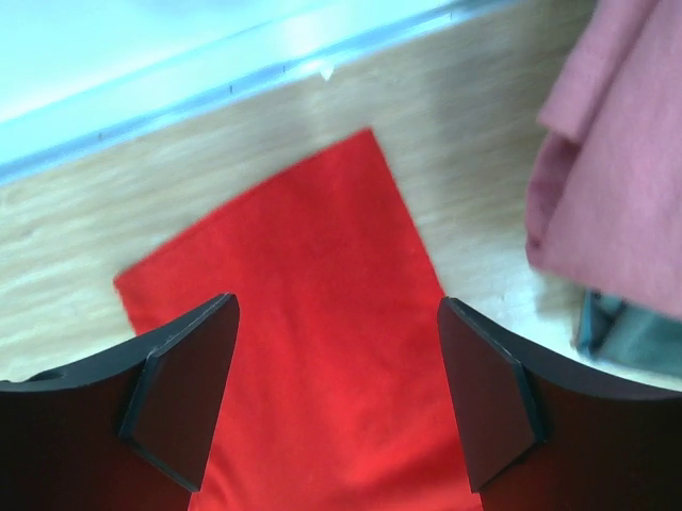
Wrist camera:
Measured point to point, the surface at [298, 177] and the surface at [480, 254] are 0.10 m apart.
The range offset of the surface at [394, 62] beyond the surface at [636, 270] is 0.08 m.
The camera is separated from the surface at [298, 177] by 0.22 m.
